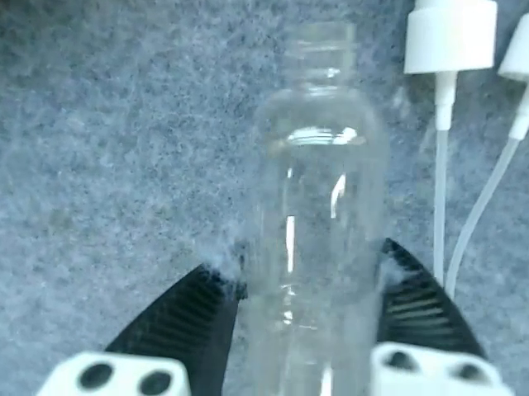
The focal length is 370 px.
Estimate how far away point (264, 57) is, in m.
0.118
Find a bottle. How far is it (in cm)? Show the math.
Location: (300, 208)
Endpoints: (255, 206), (382, 213)
Apparent span = √((382 - 255)² + (213 - 206)²) = 127 px
Physical span ≈ 4.4 cm
Distance = focal length × physical span / apparent span = 370 × 4.4 / 127 = 12.8 cm
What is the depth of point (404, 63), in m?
0.117
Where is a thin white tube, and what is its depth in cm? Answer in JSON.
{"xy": [509, 148], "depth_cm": 12.5}
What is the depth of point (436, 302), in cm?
9.3
